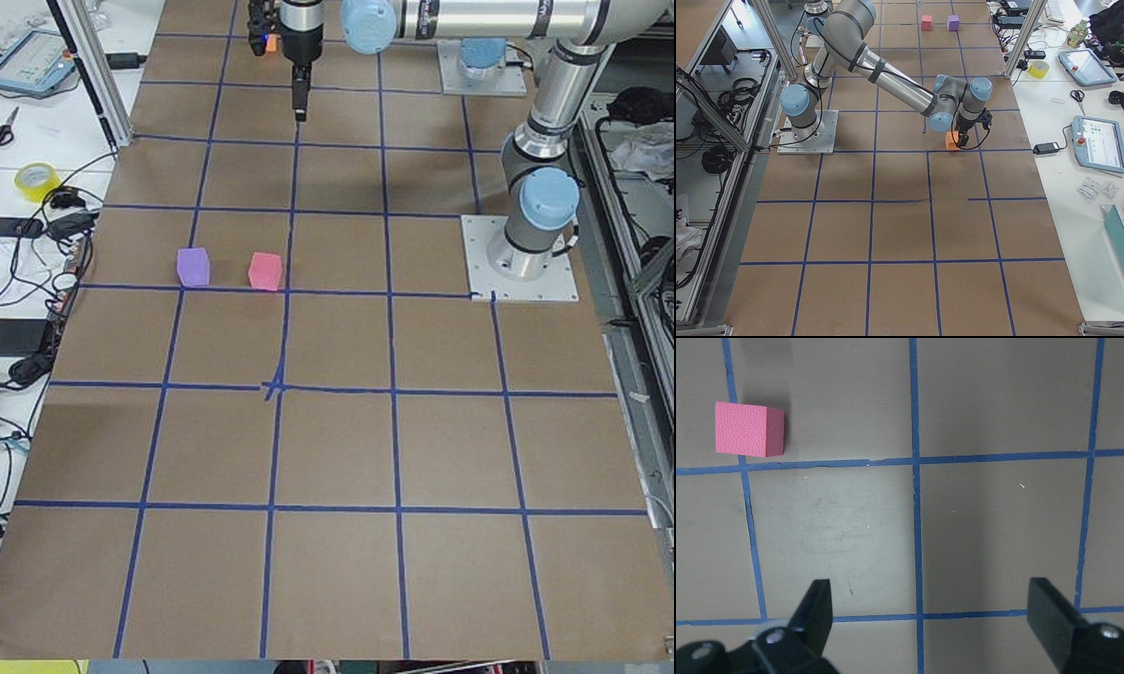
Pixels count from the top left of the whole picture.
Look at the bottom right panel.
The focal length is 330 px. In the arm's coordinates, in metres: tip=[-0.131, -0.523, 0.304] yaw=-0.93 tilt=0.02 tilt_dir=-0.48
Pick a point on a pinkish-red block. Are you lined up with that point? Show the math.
Pinkish-red block: at (749, 428)
Spot straight below the gripper: (915, 489)
Offset right in the picture ≈ -0.195 m
Offset up in the picture ≈ 0.084 m
Picture right, in the arm's axes = (cos(yaw), sin(yaw)) = (cos(-0.93), sin(-0.93)) = (0.598, -0.802)
Picture up, in the arm's axes = (-sin(yaw), cos(yaw)) = (0.802, 0.598)
Move = offset right * picture right + offset up * picture up = -0.195 * (0.598, -0.802) + 0.084 * (0.802, 0.598) = (-0.049, 0.207) m
Target = tip + move = (-0.131, -0.523) + (-0.049, 0.207) = (-0.180, -0.316) m
Length of the move = sqrt((-0.049)^2 + 0.207^2) = 0.213 m
Lined up (within 0.02 m)? 0.213 >= 0.02, so no
